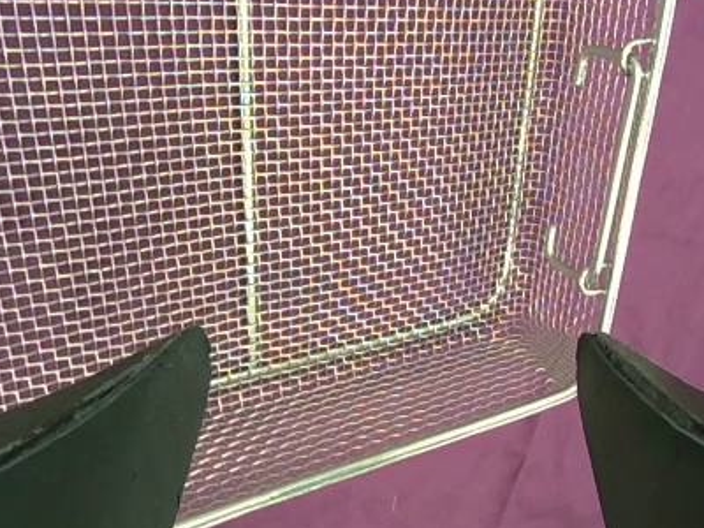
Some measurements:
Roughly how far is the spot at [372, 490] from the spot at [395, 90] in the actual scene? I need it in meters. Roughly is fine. Around 0.23m.
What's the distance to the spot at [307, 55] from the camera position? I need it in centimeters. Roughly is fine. Depth: 29cm.
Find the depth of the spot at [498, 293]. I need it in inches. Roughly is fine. Around 15in.
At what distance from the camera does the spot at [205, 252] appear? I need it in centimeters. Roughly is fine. The spot at [205, 252] sits about 30cm away.
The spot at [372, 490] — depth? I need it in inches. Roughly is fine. I'd estimate 16in.
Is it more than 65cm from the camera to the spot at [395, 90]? No.
